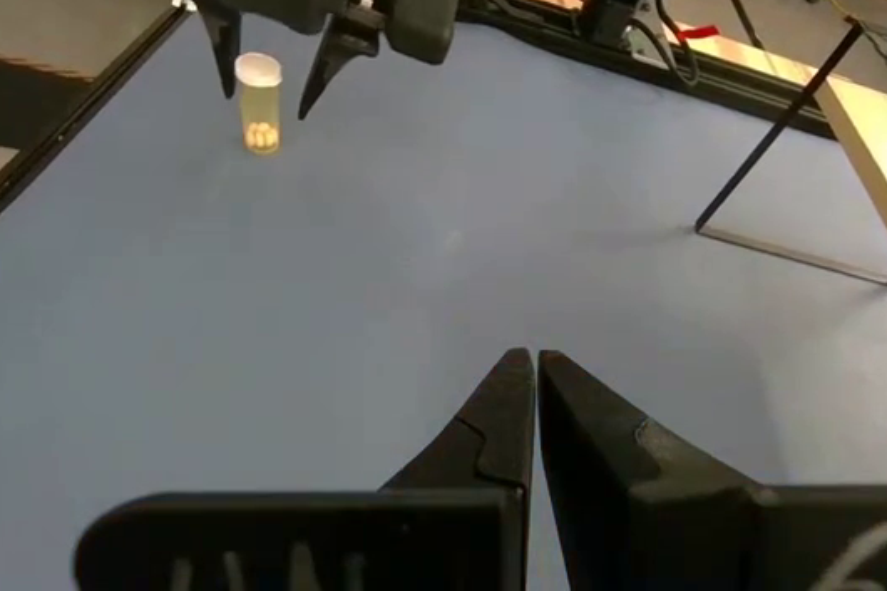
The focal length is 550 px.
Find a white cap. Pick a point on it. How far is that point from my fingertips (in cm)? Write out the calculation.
Where the fingertips would meet: pixel (547, 382), depth ≈ 10.9 cm
White cap: pixel (256, 66), depth ≈ 33.5 cm
Ahead = object depth − fingertip depth = 33.5 − 10.9 = 22.6 cm
Right of the fingertips ≈ -15.7 cm
Down from the fingertips ≈ -15.6 cm
Distance = √(ahead² + right² + down²) = √(22.6² + (-15.7)² + (-15.6)²) = 31.6 cm
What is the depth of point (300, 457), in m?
0.260
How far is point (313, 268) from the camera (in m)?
0.327
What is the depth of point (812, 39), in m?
3.149
